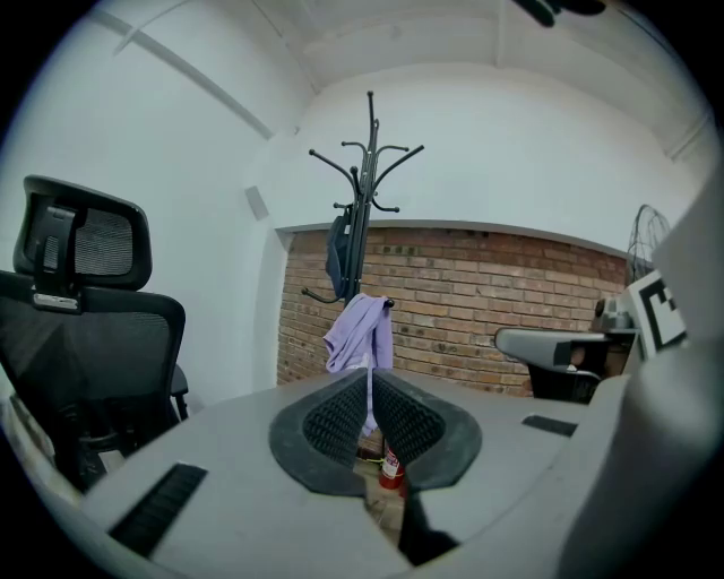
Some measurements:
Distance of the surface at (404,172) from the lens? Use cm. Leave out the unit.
75.0

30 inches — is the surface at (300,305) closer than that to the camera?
nope

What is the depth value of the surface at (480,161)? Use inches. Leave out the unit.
24.4

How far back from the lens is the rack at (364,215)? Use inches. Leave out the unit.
19.1

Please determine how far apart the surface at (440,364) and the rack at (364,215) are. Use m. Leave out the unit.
0.740

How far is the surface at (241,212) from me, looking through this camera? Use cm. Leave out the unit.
90.4

